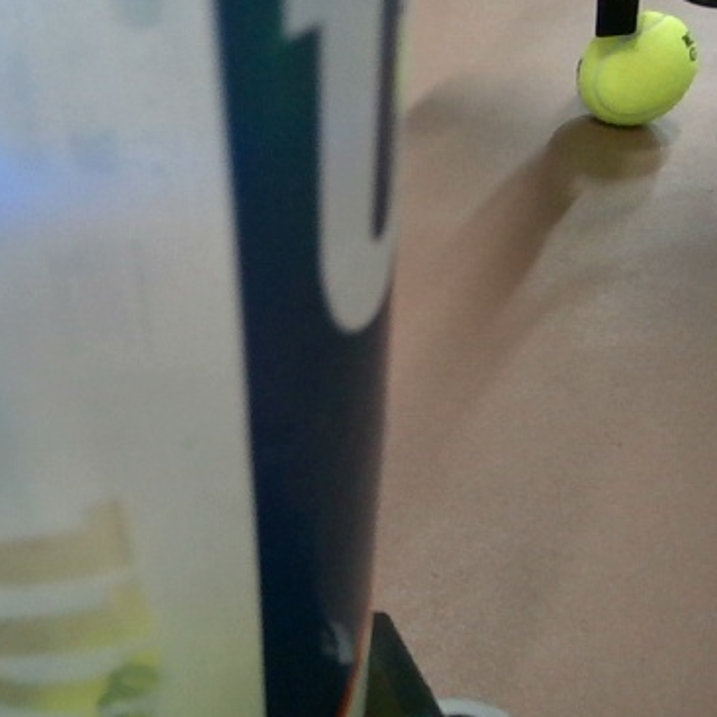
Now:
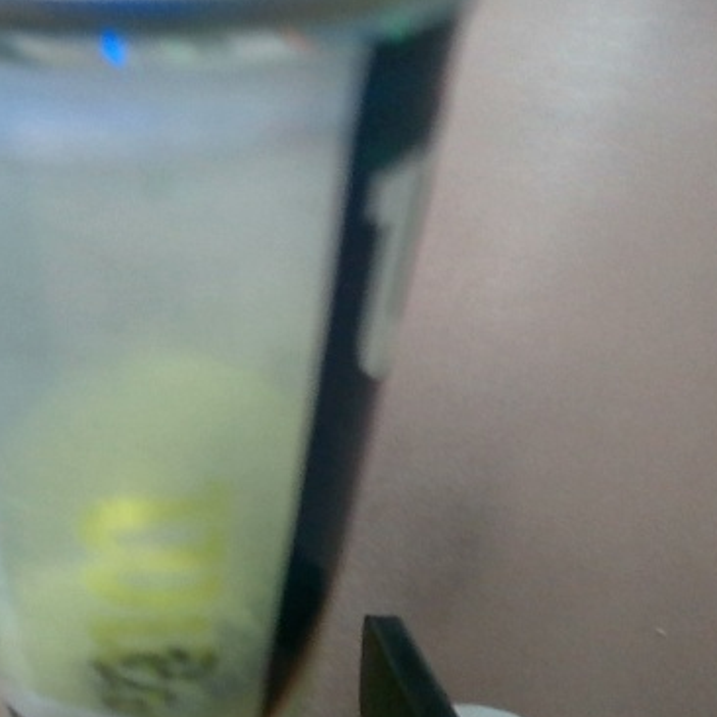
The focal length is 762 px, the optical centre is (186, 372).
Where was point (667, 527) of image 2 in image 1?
out of view
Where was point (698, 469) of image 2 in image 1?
out of view
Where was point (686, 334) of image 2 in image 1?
out of view
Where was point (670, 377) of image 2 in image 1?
out of view
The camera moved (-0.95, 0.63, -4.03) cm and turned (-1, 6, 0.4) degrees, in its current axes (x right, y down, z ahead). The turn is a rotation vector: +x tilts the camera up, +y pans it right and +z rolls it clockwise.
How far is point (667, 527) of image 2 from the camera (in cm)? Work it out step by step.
Match in image 1: out of view, so can't triangulate
Estimated depth ≈ 27.9 cm
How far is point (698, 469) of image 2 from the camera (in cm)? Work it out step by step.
Match in image 1: out of view, so can't triangulate
Estimated depth ≈ 30.2 cm
